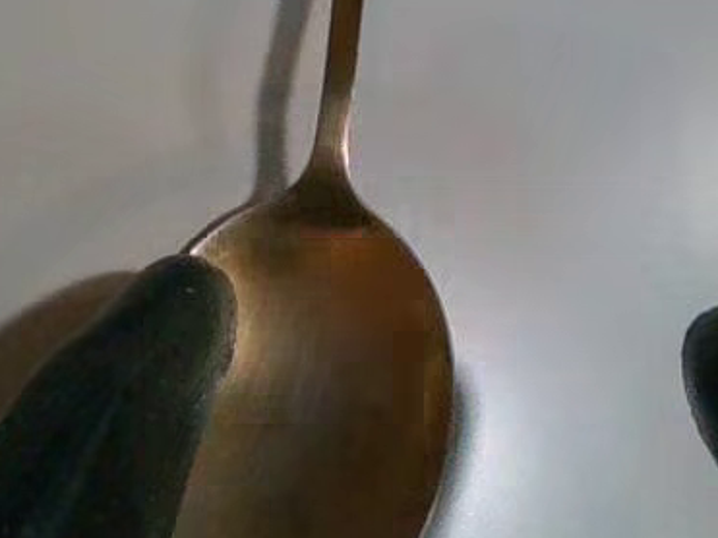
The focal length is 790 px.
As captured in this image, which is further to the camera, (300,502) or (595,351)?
(595,351)

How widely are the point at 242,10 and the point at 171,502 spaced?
8.3cm

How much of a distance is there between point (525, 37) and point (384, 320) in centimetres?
7.4

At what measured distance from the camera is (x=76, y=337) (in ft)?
0.26

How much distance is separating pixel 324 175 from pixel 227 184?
1.7 centimetres

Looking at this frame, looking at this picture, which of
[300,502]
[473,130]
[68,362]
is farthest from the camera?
[473,130]

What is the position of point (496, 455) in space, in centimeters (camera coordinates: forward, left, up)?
(13.2, -2.3, -3.2)

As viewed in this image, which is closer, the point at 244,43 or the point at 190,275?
the point at 190,275

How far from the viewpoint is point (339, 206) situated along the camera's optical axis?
128mm

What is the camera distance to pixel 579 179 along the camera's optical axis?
15.4cm

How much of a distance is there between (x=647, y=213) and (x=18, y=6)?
0.396 feet

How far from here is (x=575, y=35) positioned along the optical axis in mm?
163

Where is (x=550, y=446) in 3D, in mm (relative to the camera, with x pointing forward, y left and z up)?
(137, -34, -31)

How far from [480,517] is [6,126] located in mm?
94

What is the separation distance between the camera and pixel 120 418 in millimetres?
70

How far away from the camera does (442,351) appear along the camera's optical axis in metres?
0.12

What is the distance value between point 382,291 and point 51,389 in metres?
0.06

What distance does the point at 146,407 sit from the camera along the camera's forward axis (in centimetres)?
7.5

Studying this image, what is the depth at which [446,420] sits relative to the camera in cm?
11.9

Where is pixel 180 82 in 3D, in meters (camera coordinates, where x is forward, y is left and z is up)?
(0.125, 0.028, 0.029)

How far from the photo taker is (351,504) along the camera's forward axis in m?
0.11

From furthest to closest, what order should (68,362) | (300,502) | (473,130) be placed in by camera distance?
(473,130) → (300,502) → (68,362)

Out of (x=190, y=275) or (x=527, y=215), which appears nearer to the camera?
(x=190, y=275)
